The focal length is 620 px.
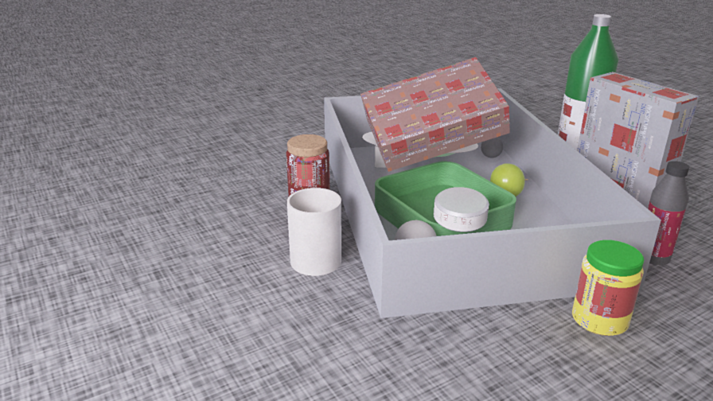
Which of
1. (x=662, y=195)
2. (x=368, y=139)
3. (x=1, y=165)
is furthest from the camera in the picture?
(x=1, y=165)

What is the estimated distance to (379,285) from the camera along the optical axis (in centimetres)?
85.4

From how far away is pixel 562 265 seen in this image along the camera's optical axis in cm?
88.0

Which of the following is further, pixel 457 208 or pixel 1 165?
pixel 1 165

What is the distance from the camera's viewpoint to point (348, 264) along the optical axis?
984 mm

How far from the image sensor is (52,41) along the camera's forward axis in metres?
2.229

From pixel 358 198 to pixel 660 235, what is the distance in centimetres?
47.2

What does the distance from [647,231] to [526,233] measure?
0.184 metres

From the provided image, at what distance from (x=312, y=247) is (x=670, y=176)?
21.63 inches

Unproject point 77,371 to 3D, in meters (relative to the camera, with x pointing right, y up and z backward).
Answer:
(-0.348, -0.213, -0.774)

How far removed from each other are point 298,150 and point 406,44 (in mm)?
1325

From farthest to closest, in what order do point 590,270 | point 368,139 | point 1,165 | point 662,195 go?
point 1,165
point 368,139
point 662,195
point 590,270

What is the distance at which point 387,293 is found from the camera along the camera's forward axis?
2.787 feet

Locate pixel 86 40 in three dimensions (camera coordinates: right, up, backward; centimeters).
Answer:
(-97.6, 57.7, -224.1)

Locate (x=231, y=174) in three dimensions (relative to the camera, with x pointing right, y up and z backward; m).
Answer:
(-0.257, 0.053, -1.271)

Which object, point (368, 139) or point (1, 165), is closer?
point (368, 139)

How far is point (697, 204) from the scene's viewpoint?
116.7cm

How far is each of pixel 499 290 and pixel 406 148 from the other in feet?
1.041

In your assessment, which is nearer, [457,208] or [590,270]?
[590,270]

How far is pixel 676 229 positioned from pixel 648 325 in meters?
0.188

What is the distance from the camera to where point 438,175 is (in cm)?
120.8

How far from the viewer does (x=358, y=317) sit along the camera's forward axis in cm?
86.8

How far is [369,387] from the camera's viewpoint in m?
0.752
